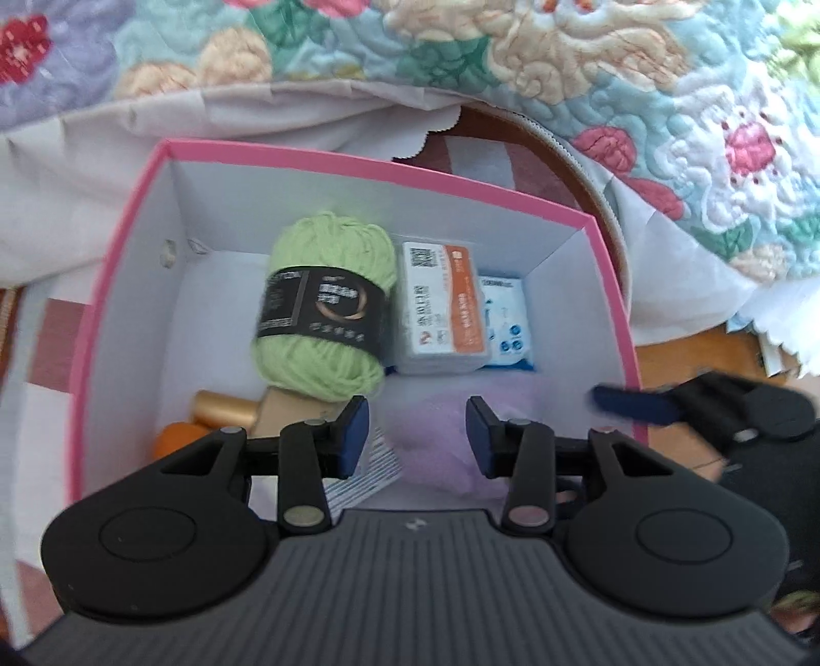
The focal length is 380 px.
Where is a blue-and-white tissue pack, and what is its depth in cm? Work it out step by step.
Position in the image: (505, 320)
Endpoints: (501, 277), (510, 368)
Span in the image = √((510 − 501)² + (368 − 277)²) = 91 px
Real span ≈ 7.1 cm
Depth = focal length × real span / span in the image = 380 × 7.1 / 91 = 29.6 cm
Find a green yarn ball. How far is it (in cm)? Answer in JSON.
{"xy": [328, 318], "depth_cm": 18.7}
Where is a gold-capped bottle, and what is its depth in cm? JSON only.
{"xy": [221, 410], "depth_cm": 19.0}
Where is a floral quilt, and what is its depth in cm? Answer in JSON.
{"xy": [513, 62], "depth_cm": 17.2}
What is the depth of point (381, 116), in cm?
25.9
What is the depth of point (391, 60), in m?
0.187
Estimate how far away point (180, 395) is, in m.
0.205
